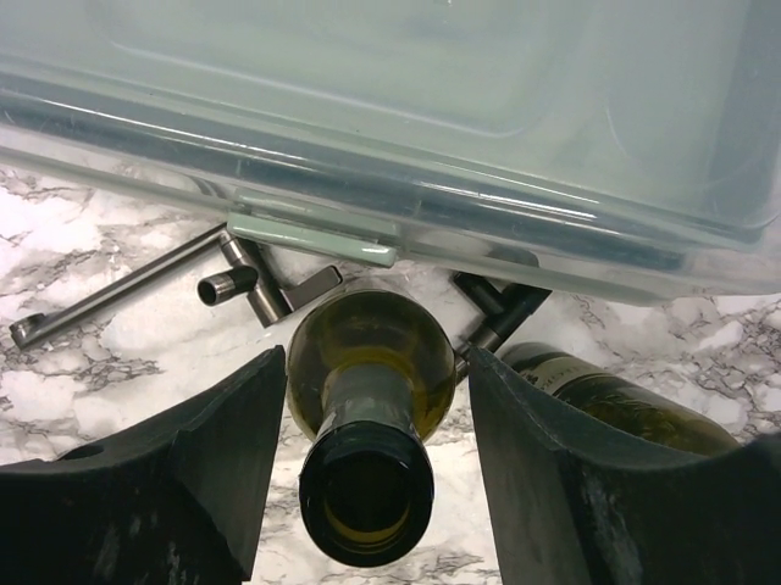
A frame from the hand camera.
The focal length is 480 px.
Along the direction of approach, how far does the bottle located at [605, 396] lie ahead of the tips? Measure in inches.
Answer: 1.3 inches
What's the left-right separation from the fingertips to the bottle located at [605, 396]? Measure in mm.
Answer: 112 millimeters right
